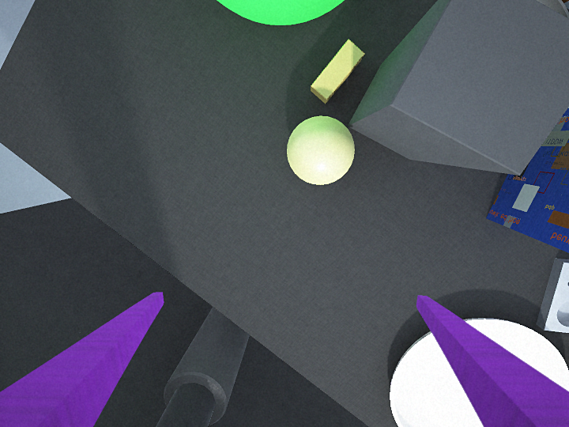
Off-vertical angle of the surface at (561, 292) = 90°
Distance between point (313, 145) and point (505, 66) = 6 inches
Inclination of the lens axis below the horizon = 77°
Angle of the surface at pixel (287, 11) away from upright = 6°
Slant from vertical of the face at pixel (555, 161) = 0°
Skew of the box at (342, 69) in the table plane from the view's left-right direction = 50°
